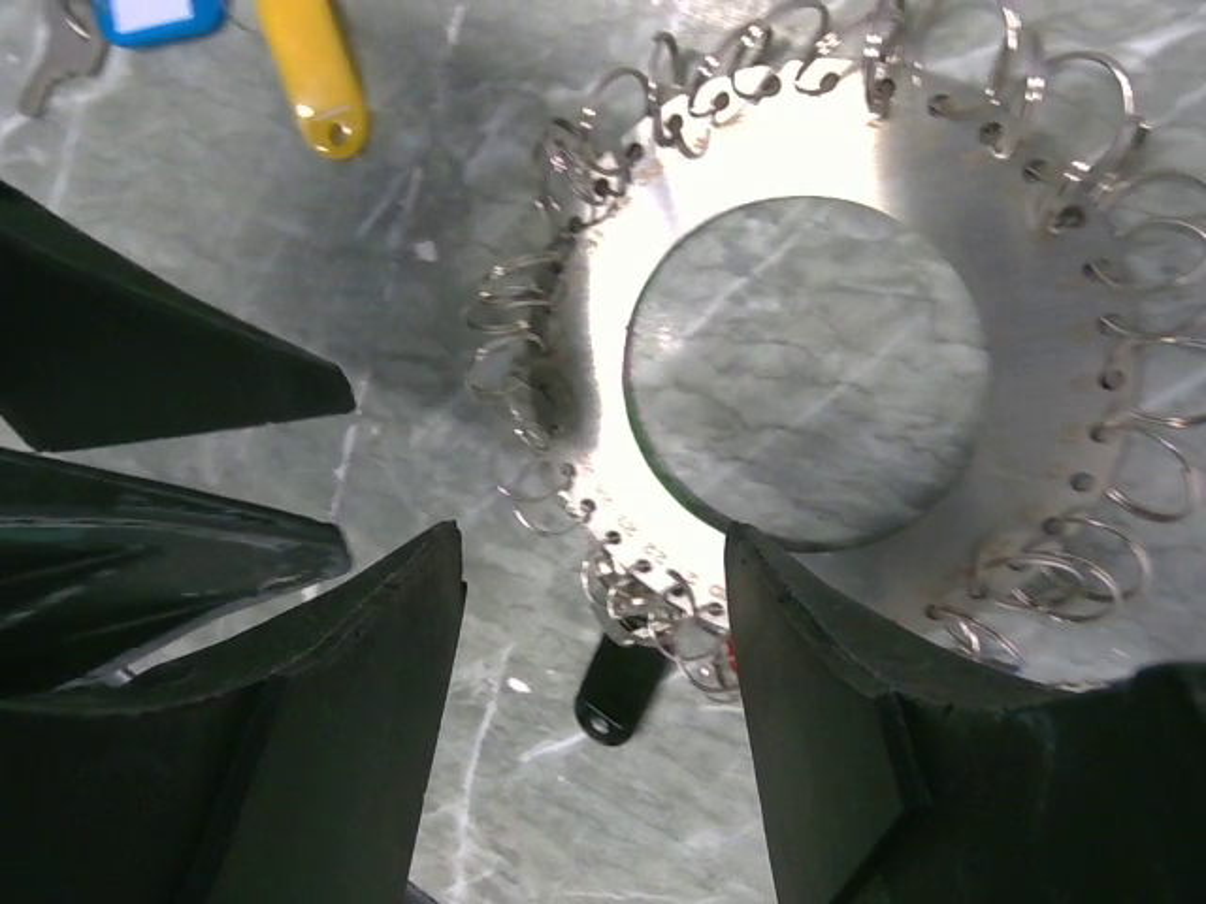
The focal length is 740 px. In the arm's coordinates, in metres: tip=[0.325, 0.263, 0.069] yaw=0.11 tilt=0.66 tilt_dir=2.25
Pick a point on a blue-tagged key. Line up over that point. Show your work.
Blue-tagged key: at (144, 32)
Going straight down, the gripper lands at: (680, 454)
Error right in the picture ~ -0.160 m
Error up in the picture ~ 0.110 m
Picture right, in the arm's axes = (cos(yaw), sin(yaw)) = (cos(0.11), sin(0.11)) = (0.994, 0.110)
Picture up, in the arm's axes = (-sin(yaw), cos(yaw)) = (-0.110, 0.994)
Move = error right * picture right + error up * picture up = -0.160 * (0.994, 0.110) + 0.110 * (-0.110, 0.994) = (-0.171, 0.092) m
New position = tip + move = (0.325, 0.263) + (-0.171, 0.092) = (0.154, 0.355) m
Length of the move = sqrt((-0.171)**2 + 0.092**2) = 0.194 m
Lined up to begin with (within 0.02 m)? 0.194 >= 0.02, so no
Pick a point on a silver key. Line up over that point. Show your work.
Silver key: at (78, 48)
Going straight down, the gripper lands at: (680, 454)
Error right in the picture ~ -0.194 m
Error up in the picture ~ 0.109 m
Picture right, in the arm's axes = (cos(yaw), sin(yaw)) = (cos(0.11), sin(0.11)) = (0.994, 0.110)
Picture up, in the arm's axes = (-sin(yaw), cos(yaw)) = (-0.110, 0.994)
Move = error right * picture right + error up * picture up = -0.194 * (0.994, 0.110) + 0.109 * (-0.110, 0.994) = (-0.205, 0.087) m
New position = tip + move = (0.325, 0.263) + (-0.205, 0.087) = (0.120, 0.350) m
Length of the move = sqrt((-0.205)**2 + 0.087**2) = 0.223 m
Lined up to begin with (within 0.02 m)? 0.223 >= 0.02, so no
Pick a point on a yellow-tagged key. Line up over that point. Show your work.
Yellow-tagged key: at (298, 29)
Going straight down, the gripper lands at: (680, 454)
Error right in the picture ~ -0.104 m
Error up in the picture ~ 0.107 m
Picture right, in the arm's axes = (cos(yaw), sin(yaw)) = (cos(0.11), sin(0.11)) = (0.994, 0.110)
Picture up, in the arm's axes = (-sin(yaw), cos(yaw)) = (-0.110, 0.994)
Move = error right * picture right + error up * picture up = -0.104 * (0.994, 0.110) + 0.107 * (-0.110, 0.994) = (-0.115, 0.095) m
New position = tip + move = (0.325, 0.263) + (-0.115, 0.095) = (0.210, 0.358) m
Length of the move = sqrt((-0.115)**2 + 0.095**2) = 0.149 m
Lined up to begin with (within 0.02 m)? 0.149 >= 0.02, so no
